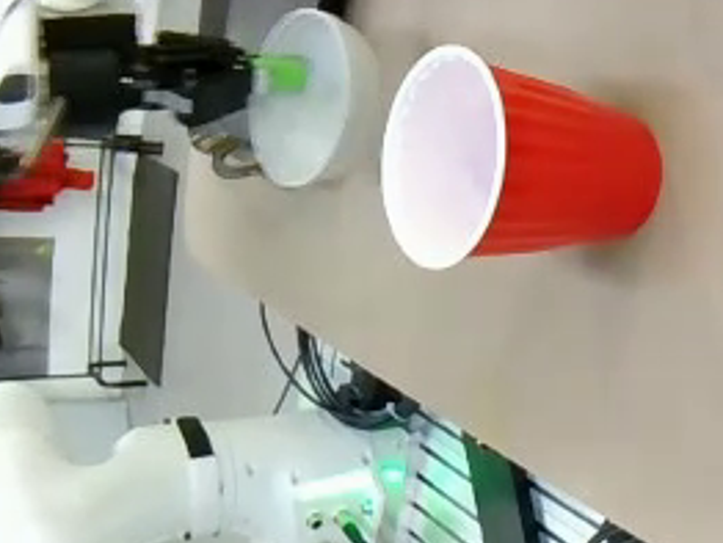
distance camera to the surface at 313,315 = 796 millimeters
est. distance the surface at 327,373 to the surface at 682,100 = 624 millimeters
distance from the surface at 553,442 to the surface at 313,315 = 307 millimeters
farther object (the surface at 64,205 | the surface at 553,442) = the surface at 64,205
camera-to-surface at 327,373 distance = 1012 millimeters
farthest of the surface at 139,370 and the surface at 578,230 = the surface at 139,370
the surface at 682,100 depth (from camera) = 446 millimeters
